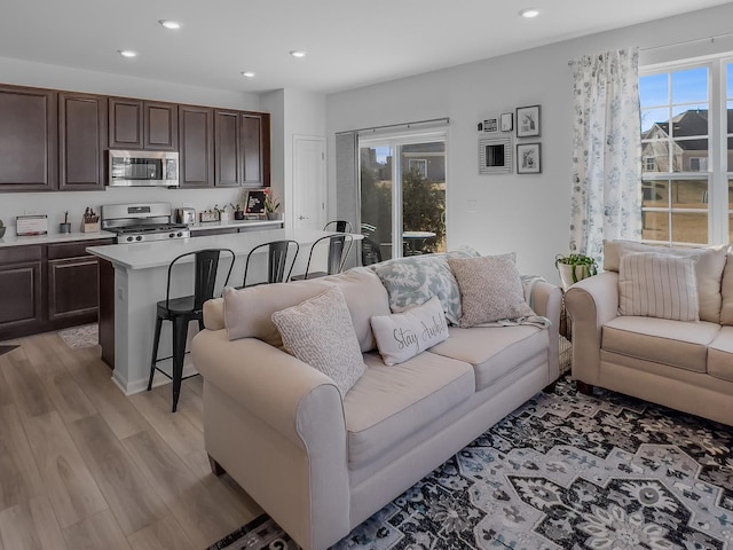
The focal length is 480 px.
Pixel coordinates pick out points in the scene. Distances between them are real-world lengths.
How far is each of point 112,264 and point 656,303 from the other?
148 inches

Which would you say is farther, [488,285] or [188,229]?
[188,229]

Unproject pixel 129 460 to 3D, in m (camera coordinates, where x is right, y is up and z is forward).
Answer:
(-1.22, -0.95, 2.48)

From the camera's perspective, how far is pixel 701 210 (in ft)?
12.9

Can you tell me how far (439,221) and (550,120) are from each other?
1.79 meters

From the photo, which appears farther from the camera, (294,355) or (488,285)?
(488,285)

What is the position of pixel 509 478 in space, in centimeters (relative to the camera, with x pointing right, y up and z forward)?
(67, -96, 229)

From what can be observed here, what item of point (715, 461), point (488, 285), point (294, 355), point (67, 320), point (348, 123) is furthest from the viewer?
point (348, 123)

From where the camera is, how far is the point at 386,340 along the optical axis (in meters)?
2.46

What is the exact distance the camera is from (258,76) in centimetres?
571

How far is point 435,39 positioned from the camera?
14.4 feet

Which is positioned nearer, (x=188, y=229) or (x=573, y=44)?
(x=573, y=44)

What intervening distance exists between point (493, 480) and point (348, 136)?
5199mm

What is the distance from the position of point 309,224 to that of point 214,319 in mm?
4647

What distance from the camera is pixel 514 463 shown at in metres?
2.42

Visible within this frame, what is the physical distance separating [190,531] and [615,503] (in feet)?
5.92

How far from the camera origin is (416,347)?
2541mm

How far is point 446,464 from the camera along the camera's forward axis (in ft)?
7.91

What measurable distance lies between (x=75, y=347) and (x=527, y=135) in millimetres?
4632

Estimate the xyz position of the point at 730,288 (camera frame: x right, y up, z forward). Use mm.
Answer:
(2350, -85, 3123)

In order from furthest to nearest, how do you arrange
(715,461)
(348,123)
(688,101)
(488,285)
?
(348,123) → (688,101) → (488,285) → (715,461)

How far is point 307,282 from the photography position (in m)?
2.47

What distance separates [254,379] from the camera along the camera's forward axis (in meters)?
1.83
